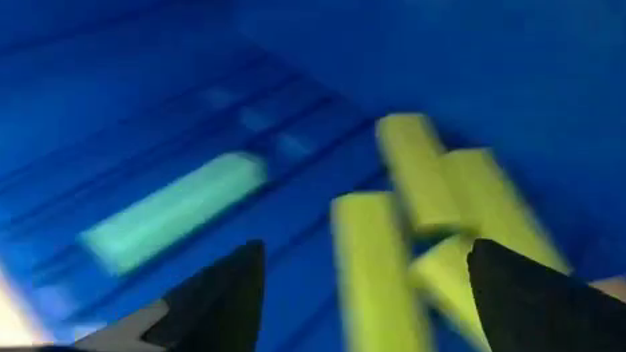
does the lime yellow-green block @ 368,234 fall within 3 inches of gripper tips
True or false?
False.
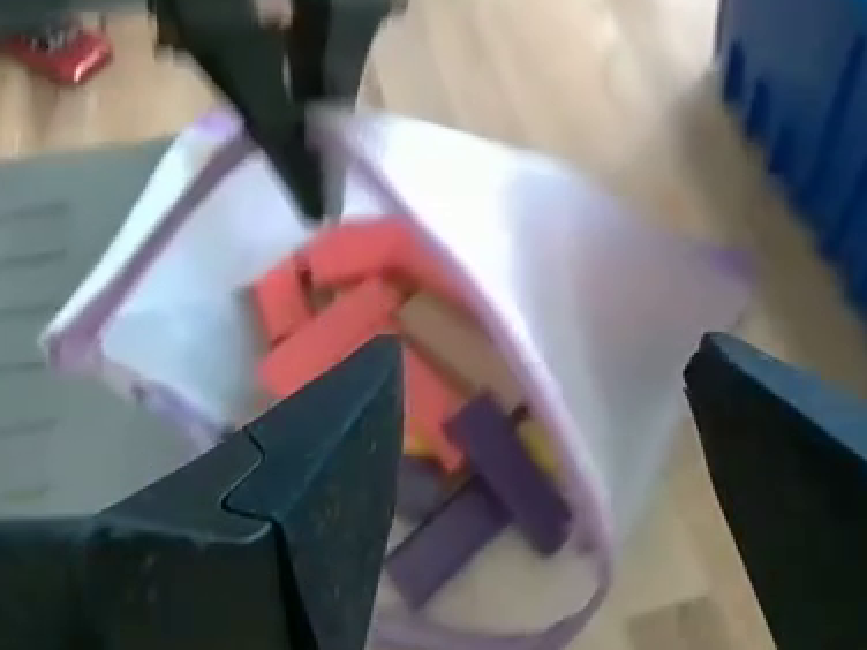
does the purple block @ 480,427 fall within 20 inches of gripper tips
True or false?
True.
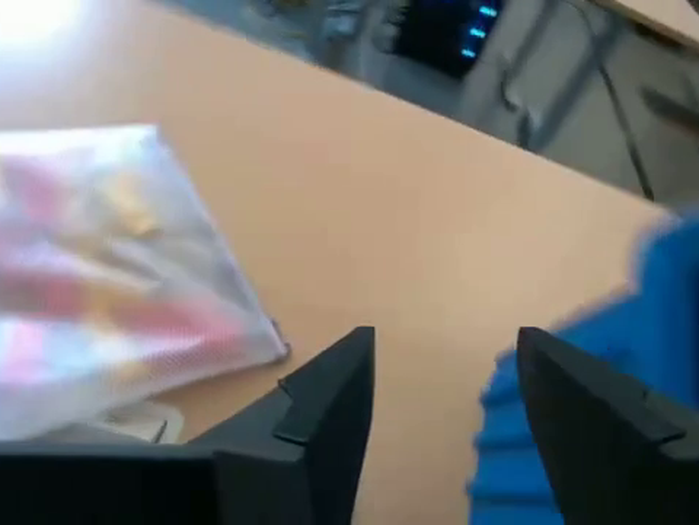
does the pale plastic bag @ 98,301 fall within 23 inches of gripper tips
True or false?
True.
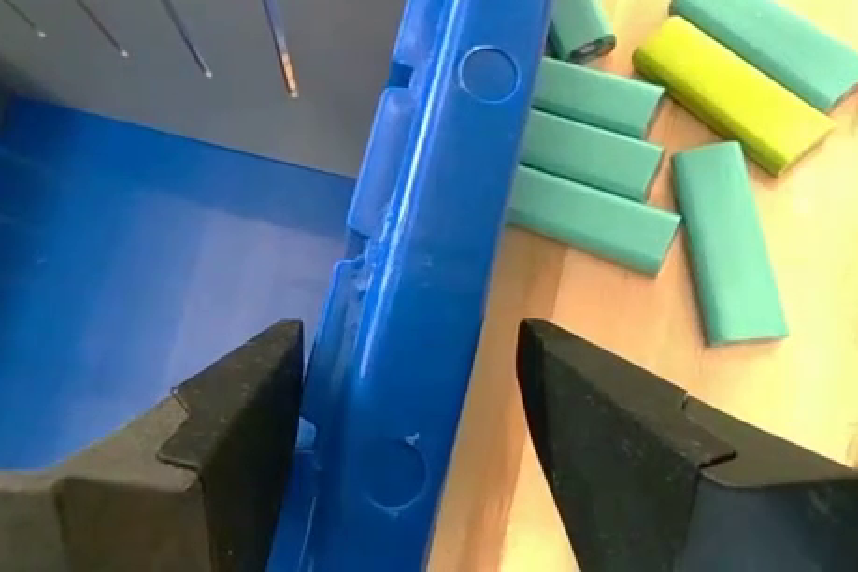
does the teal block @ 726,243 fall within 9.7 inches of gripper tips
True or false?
True.
